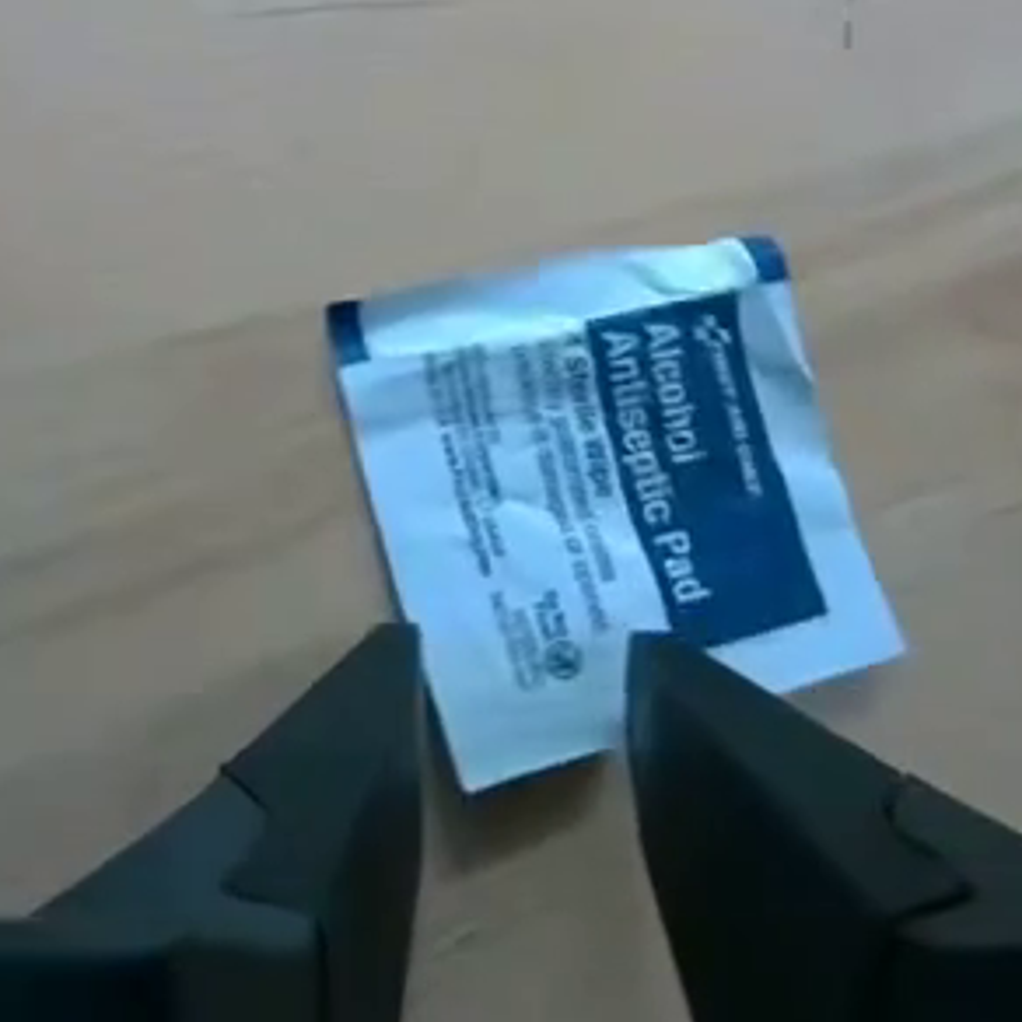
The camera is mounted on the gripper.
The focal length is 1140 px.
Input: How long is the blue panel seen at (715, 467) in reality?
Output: It measures roughly 0.036 m.
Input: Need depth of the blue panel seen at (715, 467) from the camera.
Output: Its depth is about 0.120 m.
